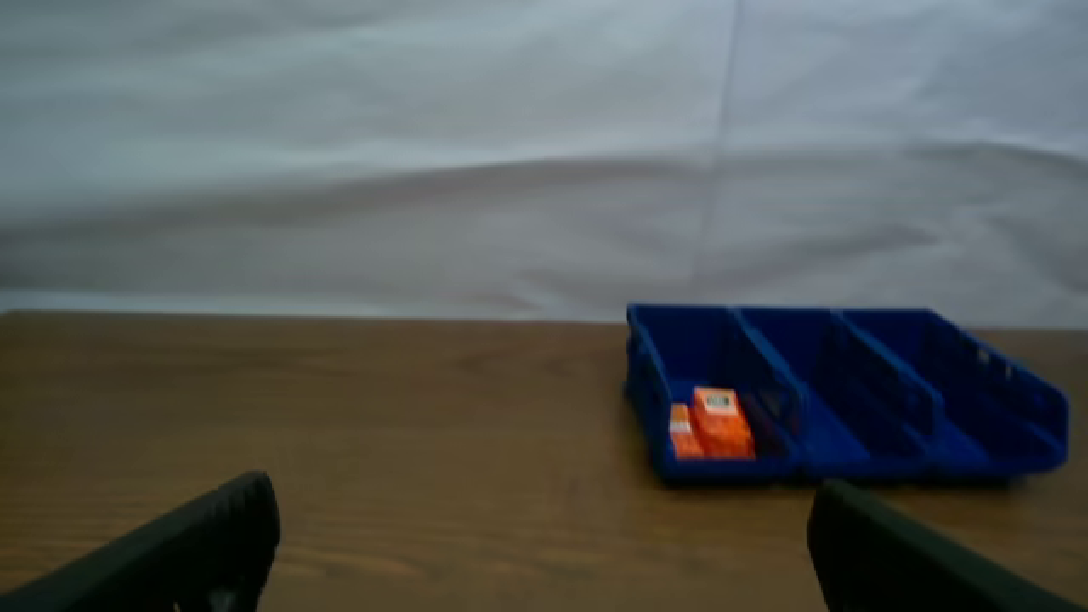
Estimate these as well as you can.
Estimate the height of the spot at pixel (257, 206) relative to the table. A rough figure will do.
128 mm.
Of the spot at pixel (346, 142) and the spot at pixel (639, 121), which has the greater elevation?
The spot at pixel (639, 121).
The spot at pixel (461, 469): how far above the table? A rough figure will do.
0 mm.
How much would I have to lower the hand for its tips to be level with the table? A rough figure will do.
217 mm.
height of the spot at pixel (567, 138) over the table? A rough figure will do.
209 mm.
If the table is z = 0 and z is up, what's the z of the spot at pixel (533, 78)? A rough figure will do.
264 mm.
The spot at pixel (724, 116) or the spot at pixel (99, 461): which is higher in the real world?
The spot at pixel (724, 116).
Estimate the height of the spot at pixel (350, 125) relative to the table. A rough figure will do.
214 mm.
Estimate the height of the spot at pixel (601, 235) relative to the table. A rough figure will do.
107 mm.
